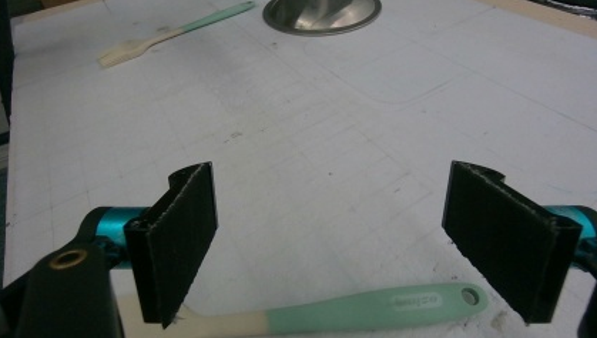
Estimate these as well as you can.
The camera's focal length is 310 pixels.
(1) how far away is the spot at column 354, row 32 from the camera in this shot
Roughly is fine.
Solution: 14 inches
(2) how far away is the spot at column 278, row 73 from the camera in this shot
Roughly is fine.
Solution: 12 inches
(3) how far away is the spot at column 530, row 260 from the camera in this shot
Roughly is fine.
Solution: 3 inches
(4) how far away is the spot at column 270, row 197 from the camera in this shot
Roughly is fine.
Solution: 8 inches
